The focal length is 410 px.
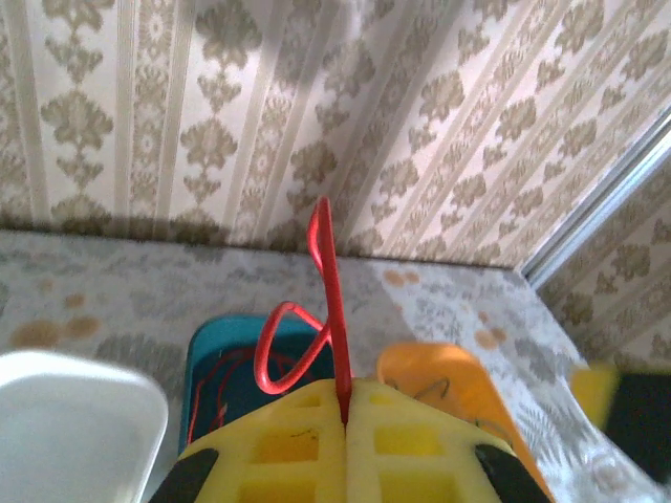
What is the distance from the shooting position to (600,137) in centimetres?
67.8

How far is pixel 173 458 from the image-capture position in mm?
386

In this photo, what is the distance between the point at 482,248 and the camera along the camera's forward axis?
81.2cm

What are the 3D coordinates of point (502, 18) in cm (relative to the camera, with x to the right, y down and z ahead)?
(19.9, -28.5, 49.2)

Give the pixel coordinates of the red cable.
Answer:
[326, 272]

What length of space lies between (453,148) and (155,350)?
48.9 centimetres

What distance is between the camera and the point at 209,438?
68 millimetres

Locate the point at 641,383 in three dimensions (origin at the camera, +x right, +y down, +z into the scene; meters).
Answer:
(0.149, 0.064, 0.199)

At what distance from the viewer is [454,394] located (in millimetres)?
555

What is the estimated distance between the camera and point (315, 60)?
47.0 cm

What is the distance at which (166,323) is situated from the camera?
48.7cm

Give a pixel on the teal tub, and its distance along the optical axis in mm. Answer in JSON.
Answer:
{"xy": [210, 346], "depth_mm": 453}

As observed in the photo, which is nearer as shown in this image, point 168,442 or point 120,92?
point 168,442

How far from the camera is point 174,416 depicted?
0.414m

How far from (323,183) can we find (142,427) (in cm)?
37.9

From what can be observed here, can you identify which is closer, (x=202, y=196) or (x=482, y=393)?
(x=482, y=393)

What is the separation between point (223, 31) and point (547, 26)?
401mm

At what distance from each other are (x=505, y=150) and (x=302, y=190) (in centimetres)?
32.9

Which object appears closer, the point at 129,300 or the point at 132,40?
the point at 132,40
